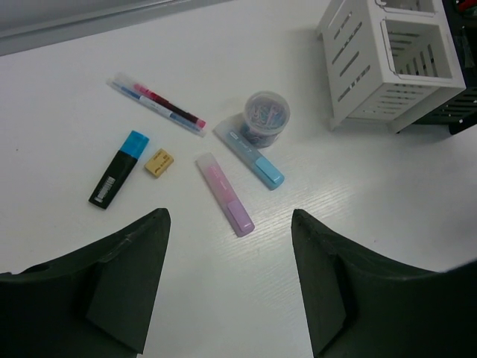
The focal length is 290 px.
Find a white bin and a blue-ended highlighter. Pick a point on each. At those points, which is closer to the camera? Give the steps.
White bin: at (393, 66), depth ≈ 31.9 cm
Blue-ended highlighter: at (258, 164), depth ≈ 38.8 cm
Depths: 31.9 < 38.8
Answer: white bin
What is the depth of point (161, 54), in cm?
42.7
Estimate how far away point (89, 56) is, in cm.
41.0
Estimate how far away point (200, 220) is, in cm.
37.1
